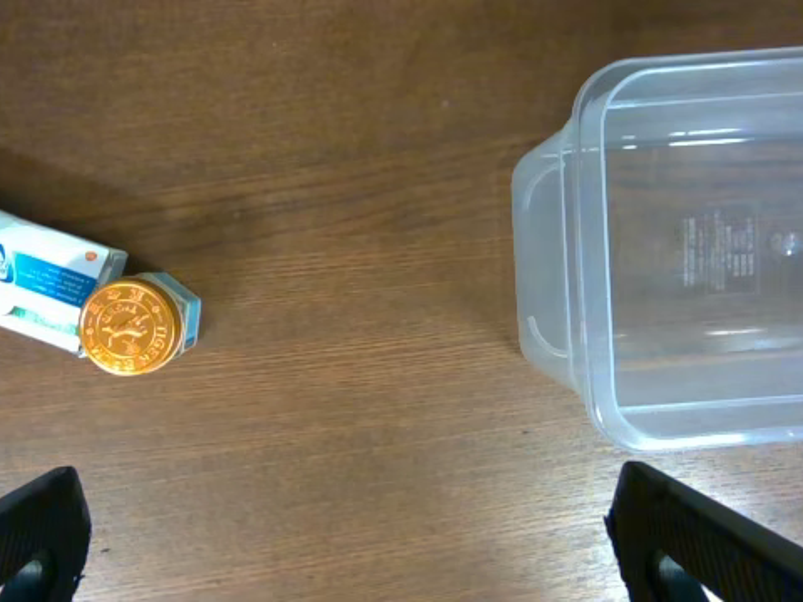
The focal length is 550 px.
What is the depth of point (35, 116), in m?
0.258
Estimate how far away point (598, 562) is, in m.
0.292
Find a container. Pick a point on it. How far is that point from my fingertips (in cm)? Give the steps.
Where the fingertips would meet: at (350, 494), depth: about 9.5 cm
Container: at (700, 194), depth: about 28.2 cm
Forward = object depth - fingertip depth = 28.2 - 9.5 = 18.7 cm
Right of the fingertips: about 18.1 cm
Down from the fingertips: about -9.0 cm
Distance = sqrt(forward^2 + right^2 + down^2) = sqrt(18.7^2 + 18.1^2 + (-9.0)^2) = 27.5 cm
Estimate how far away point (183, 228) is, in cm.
26.6
